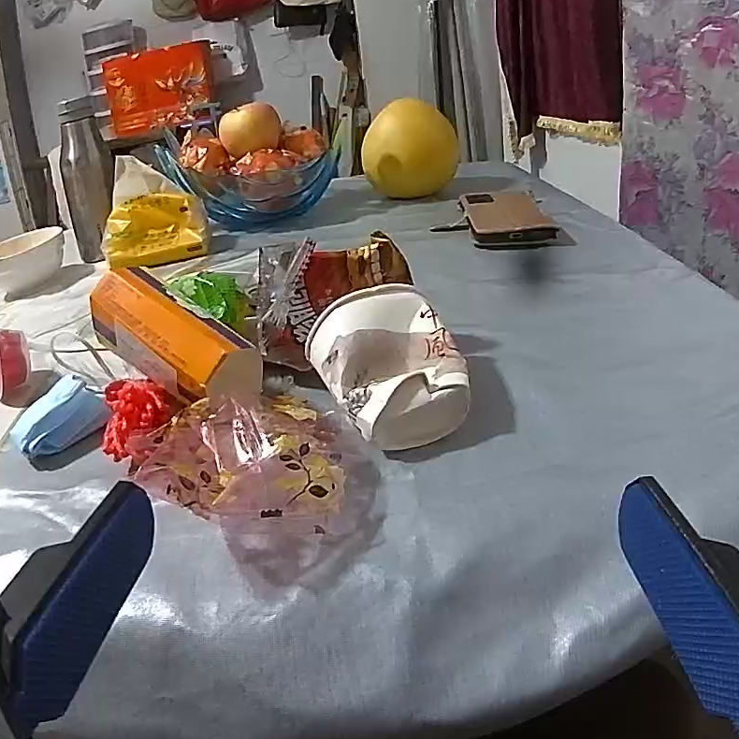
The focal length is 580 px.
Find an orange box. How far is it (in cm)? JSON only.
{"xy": [173, 332], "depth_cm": 29.6}
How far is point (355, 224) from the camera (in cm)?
67.5
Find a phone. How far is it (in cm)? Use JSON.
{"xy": [507, 218], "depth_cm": 57.8}
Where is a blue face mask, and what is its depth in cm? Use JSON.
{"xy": [59, 421], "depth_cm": 31.0}
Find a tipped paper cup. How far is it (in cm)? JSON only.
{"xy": [391, 364], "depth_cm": 31.6}
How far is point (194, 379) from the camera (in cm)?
28.4
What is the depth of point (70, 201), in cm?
65.1
